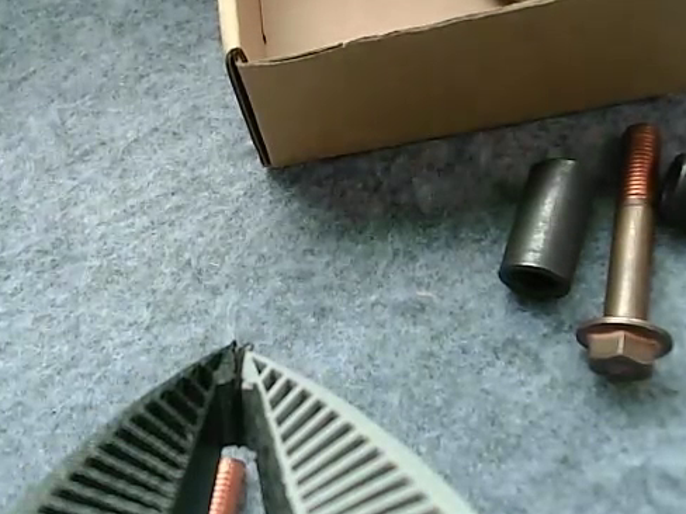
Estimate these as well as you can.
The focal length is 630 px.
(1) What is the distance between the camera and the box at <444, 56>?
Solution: 16 cm
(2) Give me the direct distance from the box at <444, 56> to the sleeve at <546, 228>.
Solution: 5 cm
